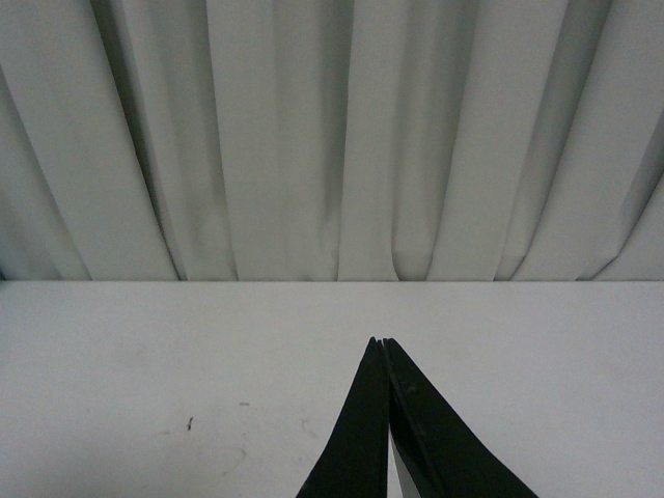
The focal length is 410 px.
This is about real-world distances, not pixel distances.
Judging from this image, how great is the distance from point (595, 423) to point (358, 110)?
0.398 meters

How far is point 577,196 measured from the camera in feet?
1.609

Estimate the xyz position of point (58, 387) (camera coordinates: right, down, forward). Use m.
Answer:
(-0.303, 0.148, 0.452)

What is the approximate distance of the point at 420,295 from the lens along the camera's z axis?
0.584 m

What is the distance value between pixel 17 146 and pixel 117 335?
255 millimetres

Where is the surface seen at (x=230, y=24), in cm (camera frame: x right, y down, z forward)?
(-9.6, -21.6, 38.6)

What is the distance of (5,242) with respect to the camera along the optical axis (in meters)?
0.580

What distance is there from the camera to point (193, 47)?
0.420 meters

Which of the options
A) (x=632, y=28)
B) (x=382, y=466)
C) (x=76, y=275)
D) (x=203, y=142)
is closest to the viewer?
(x=382, y=466)

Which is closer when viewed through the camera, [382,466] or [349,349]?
[382,466]

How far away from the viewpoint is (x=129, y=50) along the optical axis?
0.430m

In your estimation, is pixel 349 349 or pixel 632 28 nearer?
pixel 632 28

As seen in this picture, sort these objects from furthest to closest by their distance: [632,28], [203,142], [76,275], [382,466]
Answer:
[76,275] > [203,142] > [632,28] > [382,466]

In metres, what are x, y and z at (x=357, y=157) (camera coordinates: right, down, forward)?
(0.028, -0.108, 0.463)

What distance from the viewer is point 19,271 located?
61.5cm

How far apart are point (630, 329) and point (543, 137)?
27.6 centimetres

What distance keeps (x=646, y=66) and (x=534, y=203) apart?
17.5 cm

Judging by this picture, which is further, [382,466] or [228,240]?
[228,240]

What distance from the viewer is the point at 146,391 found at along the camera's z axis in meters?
0.447

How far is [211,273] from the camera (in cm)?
60.6

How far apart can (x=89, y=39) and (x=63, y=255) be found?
0.321 meters

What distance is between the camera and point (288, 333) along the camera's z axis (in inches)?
20.47

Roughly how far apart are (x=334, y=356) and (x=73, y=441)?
0.276m
